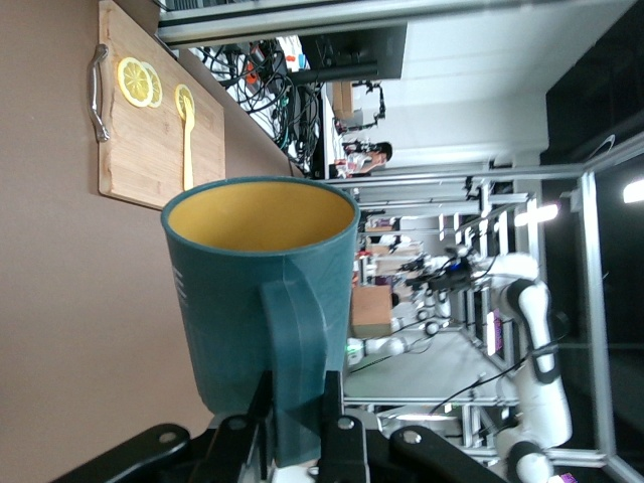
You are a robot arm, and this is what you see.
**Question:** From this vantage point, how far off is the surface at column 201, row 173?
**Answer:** Approximately 27.0 inches.

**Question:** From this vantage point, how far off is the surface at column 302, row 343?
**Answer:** Approximately 4.7 inches.

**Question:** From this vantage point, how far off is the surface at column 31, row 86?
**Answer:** Approximately 14.8 inches.

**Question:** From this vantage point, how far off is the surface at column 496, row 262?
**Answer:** Approximately 42.0 inches.

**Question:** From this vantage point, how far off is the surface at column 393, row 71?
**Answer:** Approximately 50.2 inches.

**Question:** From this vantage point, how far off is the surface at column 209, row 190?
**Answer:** Approximately 6.8 inches.

